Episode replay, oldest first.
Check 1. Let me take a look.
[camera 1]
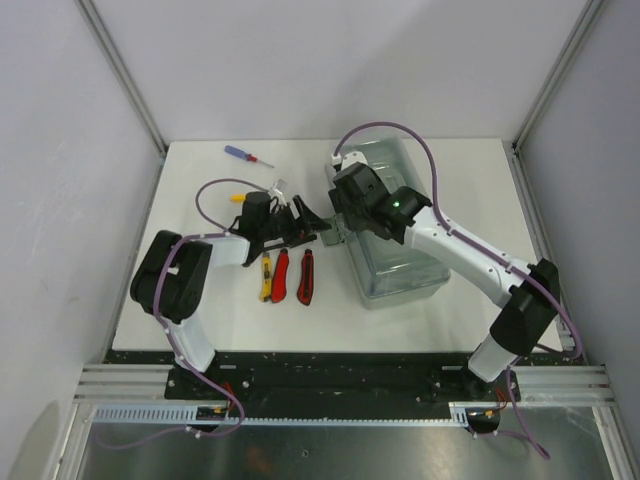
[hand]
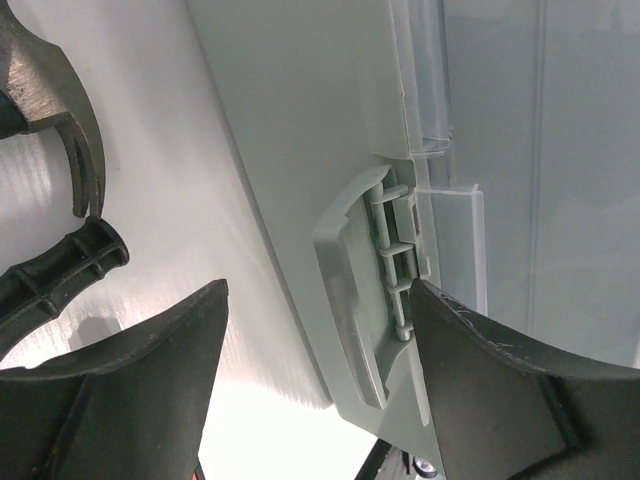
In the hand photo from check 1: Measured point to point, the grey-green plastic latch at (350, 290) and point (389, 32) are 85 millimetres apart.
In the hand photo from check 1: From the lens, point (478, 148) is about 146 millimetres away.
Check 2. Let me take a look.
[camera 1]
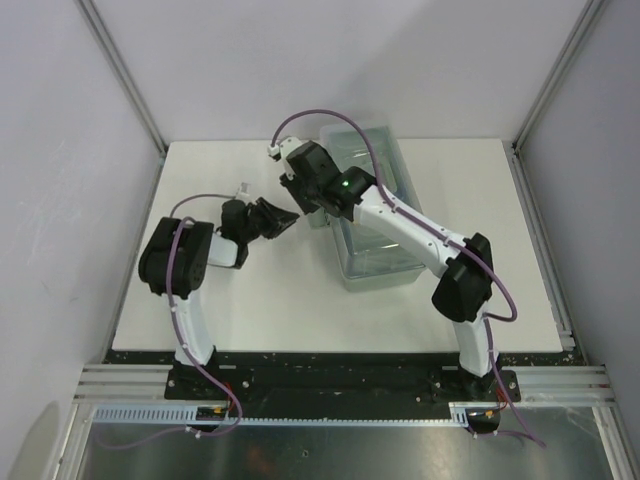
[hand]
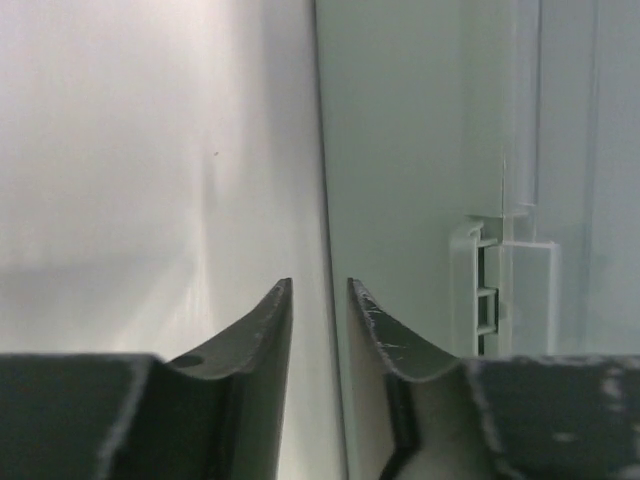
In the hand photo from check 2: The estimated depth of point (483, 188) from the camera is 196 millimetres.
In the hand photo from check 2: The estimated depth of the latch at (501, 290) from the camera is 198 millimetres.
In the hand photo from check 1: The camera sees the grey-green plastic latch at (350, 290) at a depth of 127 millimetres.
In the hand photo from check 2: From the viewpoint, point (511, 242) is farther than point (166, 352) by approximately 54 millimetres.
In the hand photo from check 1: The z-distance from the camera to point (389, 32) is 126 millimetres.
